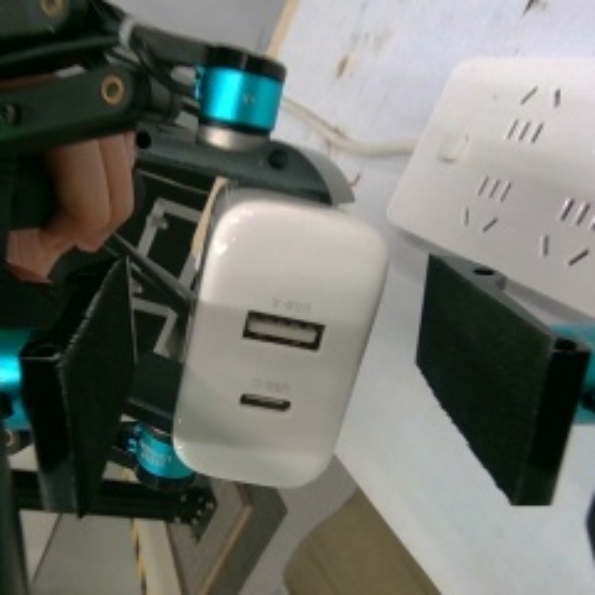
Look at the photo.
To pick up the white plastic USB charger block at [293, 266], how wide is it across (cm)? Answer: About 3 cm.
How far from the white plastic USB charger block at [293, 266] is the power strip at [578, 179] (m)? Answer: About 0.17 m.
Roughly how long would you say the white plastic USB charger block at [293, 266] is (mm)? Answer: About 49 mm.
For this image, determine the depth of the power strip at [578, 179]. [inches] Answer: About 8 in.
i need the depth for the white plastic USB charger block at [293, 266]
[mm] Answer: About 80 mm.
